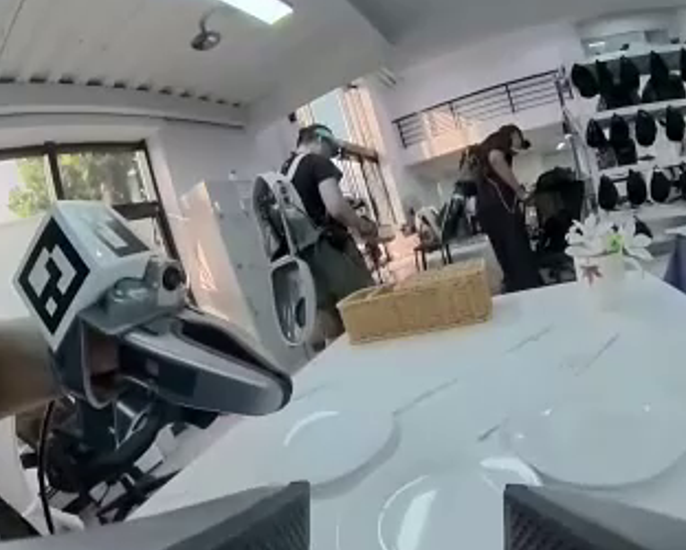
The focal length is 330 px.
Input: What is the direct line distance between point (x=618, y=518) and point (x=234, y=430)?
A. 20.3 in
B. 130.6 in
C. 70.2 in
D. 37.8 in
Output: A
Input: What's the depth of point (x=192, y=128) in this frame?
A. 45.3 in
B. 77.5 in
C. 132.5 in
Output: C
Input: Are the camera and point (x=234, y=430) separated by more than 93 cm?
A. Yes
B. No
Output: B
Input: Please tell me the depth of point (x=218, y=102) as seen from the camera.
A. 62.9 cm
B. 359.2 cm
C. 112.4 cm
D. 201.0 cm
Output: B
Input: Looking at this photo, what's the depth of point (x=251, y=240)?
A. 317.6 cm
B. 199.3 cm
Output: A
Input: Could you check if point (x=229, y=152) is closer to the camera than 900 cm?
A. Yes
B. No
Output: A
